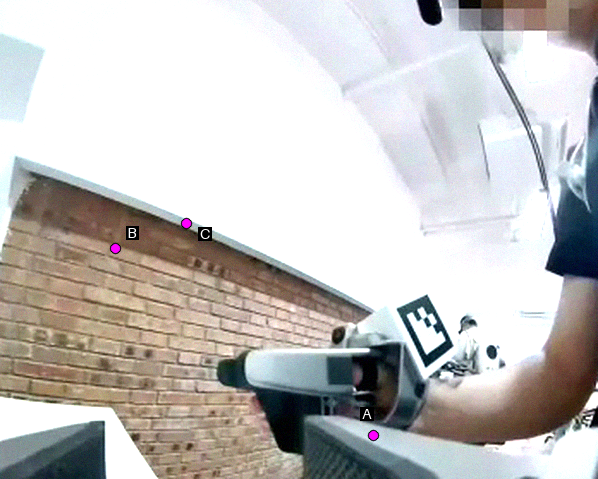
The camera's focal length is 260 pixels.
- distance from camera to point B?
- about 29.2 inches
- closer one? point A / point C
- point A
